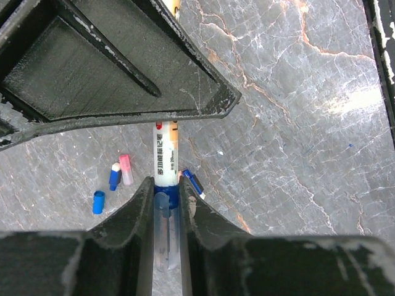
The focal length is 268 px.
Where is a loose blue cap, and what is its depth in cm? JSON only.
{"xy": [98, 201], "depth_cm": 37.8}
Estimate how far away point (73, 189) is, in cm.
40.5
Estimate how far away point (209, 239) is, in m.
0.068
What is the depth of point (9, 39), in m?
0.075
